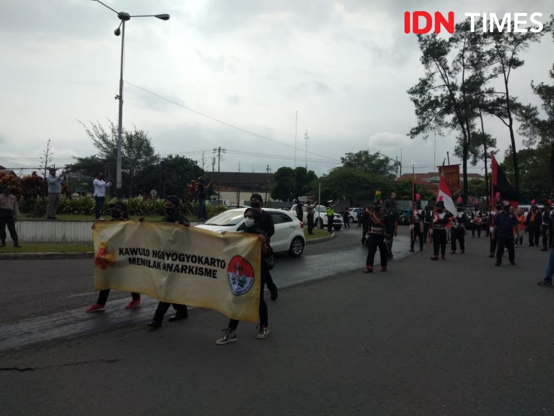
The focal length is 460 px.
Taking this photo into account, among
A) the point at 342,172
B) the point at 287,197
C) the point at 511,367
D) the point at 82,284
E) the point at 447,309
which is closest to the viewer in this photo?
the point at 511,367

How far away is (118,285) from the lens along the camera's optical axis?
6473 millimetres

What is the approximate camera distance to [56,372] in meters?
4.39

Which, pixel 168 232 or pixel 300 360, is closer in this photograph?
pixel 300 360

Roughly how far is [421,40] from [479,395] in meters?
37.9

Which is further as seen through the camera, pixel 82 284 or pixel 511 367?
pixel 82 284

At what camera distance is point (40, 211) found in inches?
810

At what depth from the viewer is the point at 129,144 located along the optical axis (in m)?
46.7

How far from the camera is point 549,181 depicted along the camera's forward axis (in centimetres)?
5050

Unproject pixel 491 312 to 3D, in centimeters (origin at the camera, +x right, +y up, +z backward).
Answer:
(333, -162, -709)

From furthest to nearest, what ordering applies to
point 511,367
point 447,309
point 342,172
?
point 342,172
point 447,309
point 511,367

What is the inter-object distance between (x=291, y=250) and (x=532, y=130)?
30.1 metres

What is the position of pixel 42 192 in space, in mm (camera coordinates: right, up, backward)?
(-11128, 724, -21688)

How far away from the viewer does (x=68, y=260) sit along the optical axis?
477 inches

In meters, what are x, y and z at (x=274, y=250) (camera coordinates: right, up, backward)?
(-0.07, -1.22, -13.10)

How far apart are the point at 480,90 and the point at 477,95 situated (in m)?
0.42

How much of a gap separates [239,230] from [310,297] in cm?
199

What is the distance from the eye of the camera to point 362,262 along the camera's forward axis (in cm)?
1315

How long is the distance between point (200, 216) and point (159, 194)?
3373 centimetres

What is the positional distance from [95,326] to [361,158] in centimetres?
7128

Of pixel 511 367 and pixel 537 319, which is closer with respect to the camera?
pixel 511 367

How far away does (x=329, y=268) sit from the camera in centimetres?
1166

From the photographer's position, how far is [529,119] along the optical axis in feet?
114
